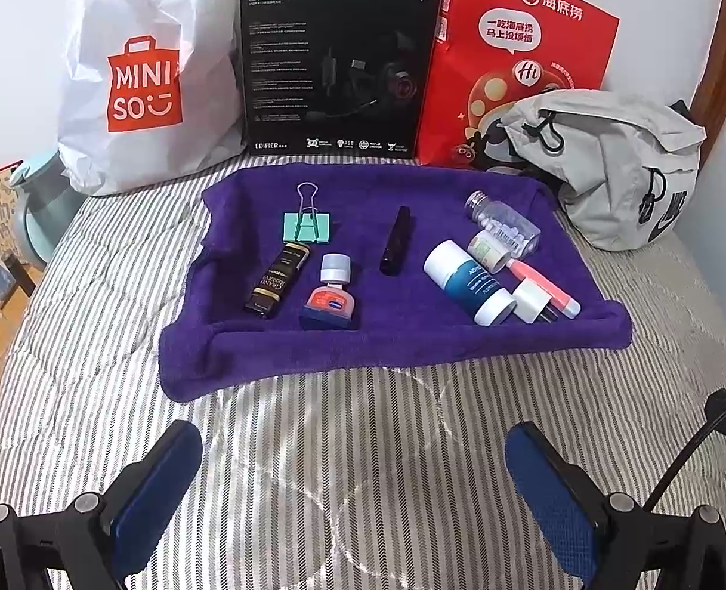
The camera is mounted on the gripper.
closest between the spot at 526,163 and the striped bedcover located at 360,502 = The striped bedcover located at 360,502.
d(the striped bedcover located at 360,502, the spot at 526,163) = 17.5 inches.
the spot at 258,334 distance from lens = 9.0 inches.
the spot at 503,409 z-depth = 9.7 inches.
